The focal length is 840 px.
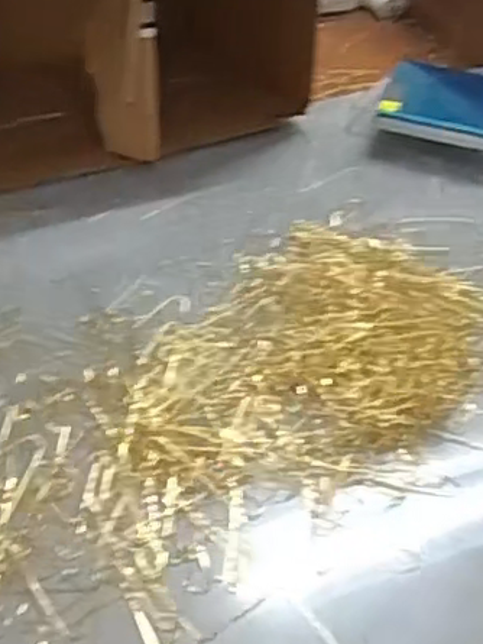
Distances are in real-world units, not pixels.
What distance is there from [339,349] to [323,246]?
0.311 ft

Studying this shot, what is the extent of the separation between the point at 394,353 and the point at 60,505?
22.4cm

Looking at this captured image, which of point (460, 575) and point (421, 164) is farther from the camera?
point (421, 164)

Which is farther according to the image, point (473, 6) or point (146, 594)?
point (473, 6)

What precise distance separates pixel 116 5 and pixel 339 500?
40.8 centimetres

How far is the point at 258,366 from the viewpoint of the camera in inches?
21.50

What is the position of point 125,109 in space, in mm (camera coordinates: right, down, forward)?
(-94, -173, 666)

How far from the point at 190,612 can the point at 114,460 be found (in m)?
0.099

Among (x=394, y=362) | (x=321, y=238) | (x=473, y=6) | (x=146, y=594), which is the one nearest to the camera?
(x=146, y=594)

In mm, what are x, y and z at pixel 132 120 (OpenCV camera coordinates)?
(-89, -164, 667)

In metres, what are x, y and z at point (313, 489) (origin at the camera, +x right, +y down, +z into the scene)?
(0.039, 0.094, 0.491)

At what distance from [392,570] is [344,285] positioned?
0.639 feet

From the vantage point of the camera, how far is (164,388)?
0.533 m

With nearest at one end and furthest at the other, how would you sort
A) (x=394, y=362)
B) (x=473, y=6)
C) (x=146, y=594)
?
(x=146, y=594) → (x=394, y=362) → (x=473, y=6)

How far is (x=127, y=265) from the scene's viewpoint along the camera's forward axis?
2.049ft

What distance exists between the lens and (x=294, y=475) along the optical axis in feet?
1.629

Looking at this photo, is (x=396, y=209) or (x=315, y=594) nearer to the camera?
(x=315, y=594)

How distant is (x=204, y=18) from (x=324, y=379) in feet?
1.581

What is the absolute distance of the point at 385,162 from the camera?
73.9 cm

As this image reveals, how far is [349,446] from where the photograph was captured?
1.679 feet

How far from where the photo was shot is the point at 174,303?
0.600 meters

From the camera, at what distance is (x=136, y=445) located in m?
0.502

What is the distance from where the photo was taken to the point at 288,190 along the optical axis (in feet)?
2.306
